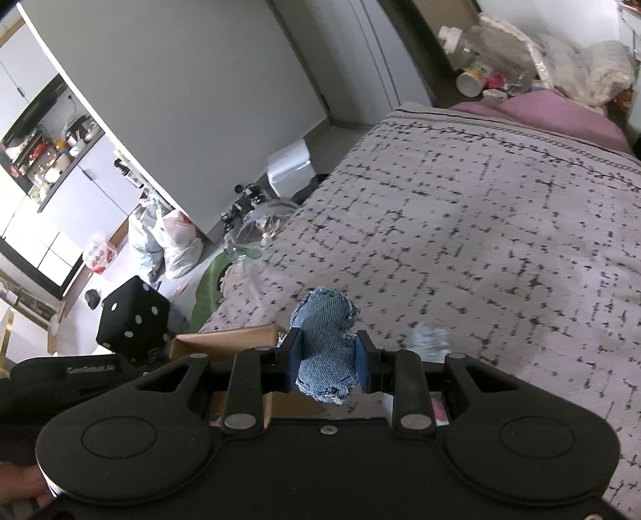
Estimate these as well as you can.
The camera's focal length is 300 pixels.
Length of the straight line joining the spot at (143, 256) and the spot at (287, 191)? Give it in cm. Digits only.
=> 81.9
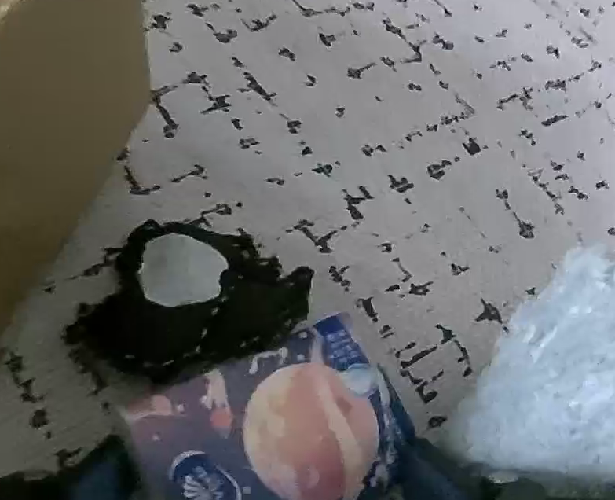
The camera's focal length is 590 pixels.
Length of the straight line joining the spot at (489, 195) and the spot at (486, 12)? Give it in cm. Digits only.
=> 12.7
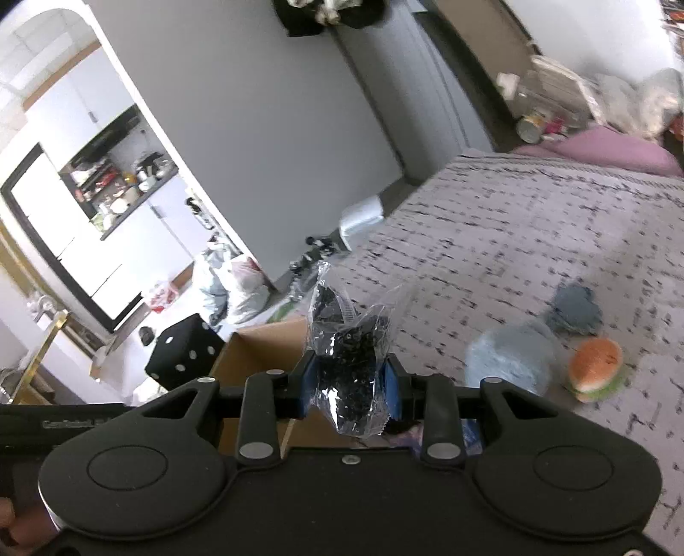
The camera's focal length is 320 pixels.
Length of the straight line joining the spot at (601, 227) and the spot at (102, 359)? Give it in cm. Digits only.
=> 317.3
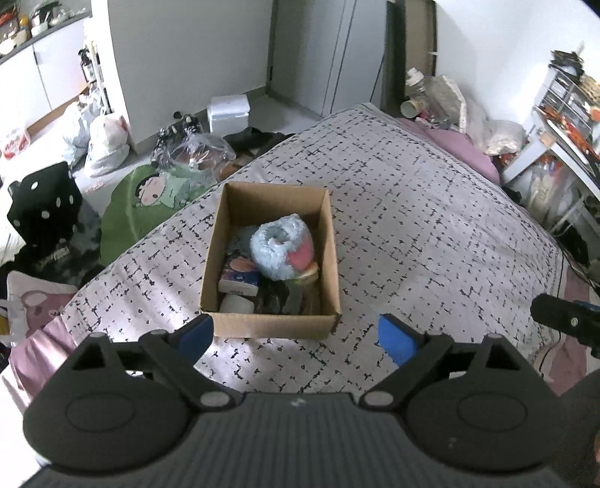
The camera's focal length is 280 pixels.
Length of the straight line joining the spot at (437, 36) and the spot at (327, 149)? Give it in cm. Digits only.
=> 82.0
